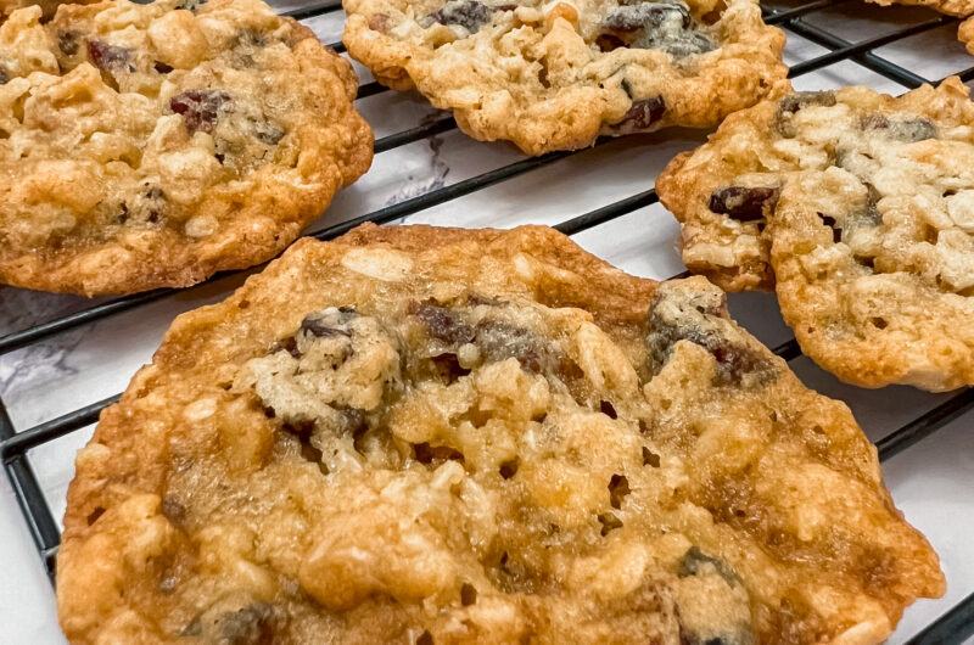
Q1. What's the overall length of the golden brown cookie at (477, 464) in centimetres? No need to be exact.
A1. approximately 8cm

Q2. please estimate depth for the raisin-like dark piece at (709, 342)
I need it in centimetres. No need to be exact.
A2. approximately 14cm

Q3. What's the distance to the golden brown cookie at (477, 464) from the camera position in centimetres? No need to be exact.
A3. approximately 13cm

